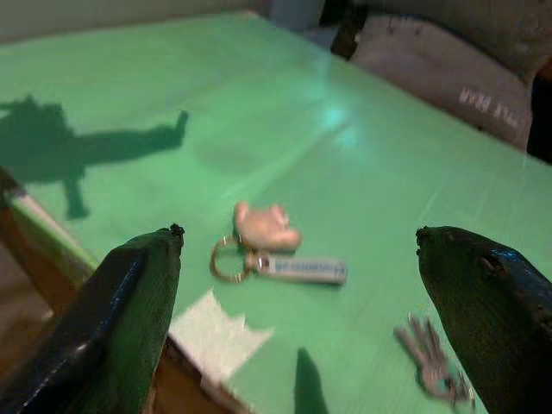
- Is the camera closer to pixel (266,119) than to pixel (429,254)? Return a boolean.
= false
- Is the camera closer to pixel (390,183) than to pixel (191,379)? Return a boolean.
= false
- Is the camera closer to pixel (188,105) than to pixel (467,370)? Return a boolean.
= false
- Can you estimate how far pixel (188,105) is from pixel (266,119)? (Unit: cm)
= 8.7
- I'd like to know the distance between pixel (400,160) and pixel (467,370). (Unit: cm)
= 34.8
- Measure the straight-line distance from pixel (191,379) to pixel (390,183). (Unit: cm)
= 26.0
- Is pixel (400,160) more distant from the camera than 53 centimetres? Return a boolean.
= false
